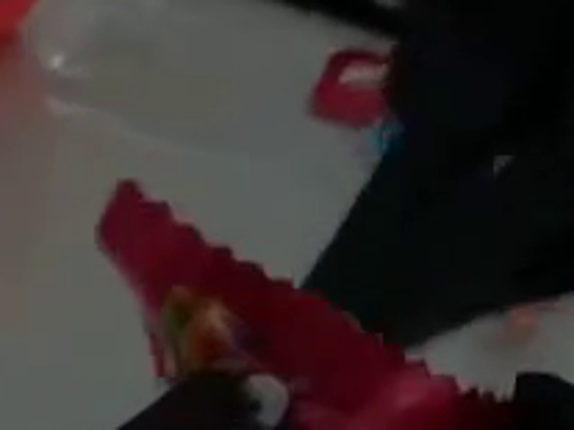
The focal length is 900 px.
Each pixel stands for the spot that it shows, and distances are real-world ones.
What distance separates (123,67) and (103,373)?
201 millimetres

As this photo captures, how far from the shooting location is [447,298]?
13.8cm

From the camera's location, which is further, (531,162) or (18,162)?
(18,162)

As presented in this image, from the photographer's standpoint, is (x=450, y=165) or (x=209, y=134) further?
(x=209, y=134)

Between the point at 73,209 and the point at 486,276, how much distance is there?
0.216 m

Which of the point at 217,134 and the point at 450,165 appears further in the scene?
the point at 217,134

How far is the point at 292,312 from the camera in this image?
4.66 inches

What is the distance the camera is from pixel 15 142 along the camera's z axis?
13.89 inches

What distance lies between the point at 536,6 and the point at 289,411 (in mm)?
77

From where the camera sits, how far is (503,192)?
0.458 feet

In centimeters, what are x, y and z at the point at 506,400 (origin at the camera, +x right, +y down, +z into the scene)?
(2.7, 2.3, 11.0)

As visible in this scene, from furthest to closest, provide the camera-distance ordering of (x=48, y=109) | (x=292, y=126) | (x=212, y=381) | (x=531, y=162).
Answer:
(x=292, y=126) > (x=48, y=109) > (x=531, y=162) > (x=212, y=381)

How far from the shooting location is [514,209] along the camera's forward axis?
0.138 metres

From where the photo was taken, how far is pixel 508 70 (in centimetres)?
14.4

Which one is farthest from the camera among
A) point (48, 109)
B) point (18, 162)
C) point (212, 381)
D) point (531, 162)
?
point (48, 109)

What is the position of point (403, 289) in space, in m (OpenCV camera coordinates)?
(0.018, 0.011, 0.136)

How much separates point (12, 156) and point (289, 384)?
0.846 feet

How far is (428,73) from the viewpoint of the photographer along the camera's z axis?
149 mm

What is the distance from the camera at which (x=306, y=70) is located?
475 mm

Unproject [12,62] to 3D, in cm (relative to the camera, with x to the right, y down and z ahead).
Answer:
(-12.2, -6.8, 40.5)

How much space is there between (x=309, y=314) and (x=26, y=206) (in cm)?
22.5

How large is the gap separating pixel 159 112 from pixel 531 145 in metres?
0.276

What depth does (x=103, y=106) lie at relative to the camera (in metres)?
0.393
